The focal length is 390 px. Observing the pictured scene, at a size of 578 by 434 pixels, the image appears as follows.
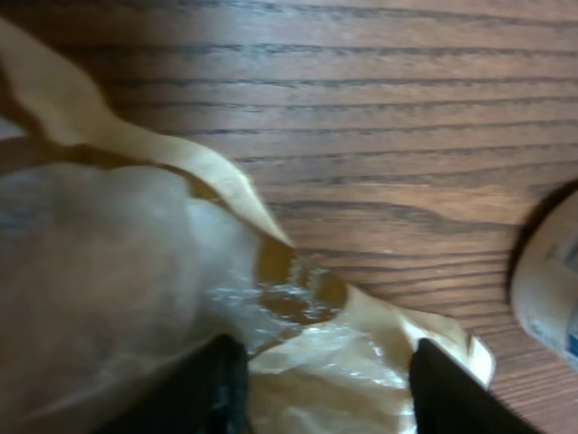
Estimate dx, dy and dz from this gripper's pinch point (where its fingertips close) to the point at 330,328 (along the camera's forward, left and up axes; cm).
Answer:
(0.8, -0.4, 0.4)

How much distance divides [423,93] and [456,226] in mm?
44

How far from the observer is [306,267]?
4.13 inches

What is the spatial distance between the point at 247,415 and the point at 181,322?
0.104 feet

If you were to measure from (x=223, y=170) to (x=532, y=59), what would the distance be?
9.1 cm

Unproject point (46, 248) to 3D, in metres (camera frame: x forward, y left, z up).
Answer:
(0.081, 0.047, -0.006)

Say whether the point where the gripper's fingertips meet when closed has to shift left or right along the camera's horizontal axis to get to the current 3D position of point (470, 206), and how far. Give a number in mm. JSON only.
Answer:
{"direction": "right", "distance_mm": 49}

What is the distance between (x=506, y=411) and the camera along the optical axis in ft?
0.19

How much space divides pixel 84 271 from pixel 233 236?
31 mm

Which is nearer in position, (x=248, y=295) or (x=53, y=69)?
(x=53, y=69)

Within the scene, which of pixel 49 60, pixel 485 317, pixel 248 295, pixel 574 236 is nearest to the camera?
pixel 49 60

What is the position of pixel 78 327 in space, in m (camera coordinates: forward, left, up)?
(0.086, 0.044, -0.023)

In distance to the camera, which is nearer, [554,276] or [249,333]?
[249,333]

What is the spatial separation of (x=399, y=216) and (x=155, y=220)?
0.213ft

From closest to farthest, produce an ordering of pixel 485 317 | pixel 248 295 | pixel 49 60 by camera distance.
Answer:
pixel 49 60 < pixel 248 295 < pixel 485 317

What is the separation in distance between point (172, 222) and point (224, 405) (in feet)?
0.14

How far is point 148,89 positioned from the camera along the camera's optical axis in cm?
8.1

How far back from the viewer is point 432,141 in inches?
4.12

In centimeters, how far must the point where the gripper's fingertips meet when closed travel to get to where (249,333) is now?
1.8

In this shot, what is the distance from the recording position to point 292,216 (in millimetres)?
100

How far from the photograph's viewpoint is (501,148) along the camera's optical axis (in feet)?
0.37

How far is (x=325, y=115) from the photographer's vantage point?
0.305 ft

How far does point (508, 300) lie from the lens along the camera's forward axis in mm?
141

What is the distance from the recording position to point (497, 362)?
153 millimetres

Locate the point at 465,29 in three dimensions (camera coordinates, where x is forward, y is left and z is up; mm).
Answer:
(95, -45, 48)

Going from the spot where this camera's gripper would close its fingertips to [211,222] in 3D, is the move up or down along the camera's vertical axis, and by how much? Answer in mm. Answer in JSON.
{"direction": "up", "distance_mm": 33}
